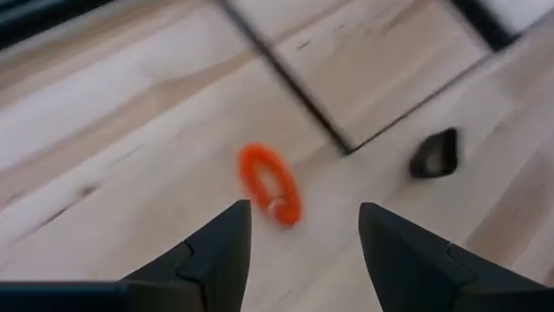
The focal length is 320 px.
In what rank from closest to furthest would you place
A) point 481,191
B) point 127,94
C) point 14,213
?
point 14,213, point 127,94, point 481,191

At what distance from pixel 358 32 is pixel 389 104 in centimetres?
7.5

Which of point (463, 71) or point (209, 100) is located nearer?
point (209, 100)

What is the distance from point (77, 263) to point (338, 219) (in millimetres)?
174

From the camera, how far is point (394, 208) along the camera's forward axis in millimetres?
256

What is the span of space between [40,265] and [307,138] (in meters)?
0.193

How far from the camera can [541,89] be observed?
34.3 cm

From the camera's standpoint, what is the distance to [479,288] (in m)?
0.055

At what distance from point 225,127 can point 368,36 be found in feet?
0.541

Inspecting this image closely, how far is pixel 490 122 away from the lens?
0.310m

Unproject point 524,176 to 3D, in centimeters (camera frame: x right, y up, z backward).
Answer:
(23.2, -1.9, -30.1)

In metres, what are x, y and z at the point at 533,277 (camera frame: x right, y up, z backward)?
(0.217, -0.103, -0.269)

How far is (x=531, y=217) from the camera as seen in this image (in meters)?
0.288

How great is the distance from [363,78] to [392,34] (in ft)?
0.210

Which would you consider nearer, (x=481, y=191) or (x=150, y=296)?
(x=150, y=296)

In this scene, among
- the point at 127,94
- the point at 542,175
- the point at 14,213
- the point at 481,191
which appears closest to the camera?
the point at 14,213

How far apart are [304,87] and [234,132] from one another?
7.2 cm

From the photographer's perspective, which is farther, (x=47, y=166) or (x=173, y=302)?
(x=47, y=166)

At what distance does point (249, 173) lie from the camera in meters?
0.230

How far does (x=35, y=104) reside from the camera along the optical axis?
8.31 inches

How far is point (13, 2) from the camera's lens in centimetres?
21.6

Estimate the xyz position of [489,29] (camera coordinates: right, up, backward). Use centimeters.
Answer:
(23.0, 13.7, -35.1)

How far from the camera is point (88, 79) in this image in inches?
8.87
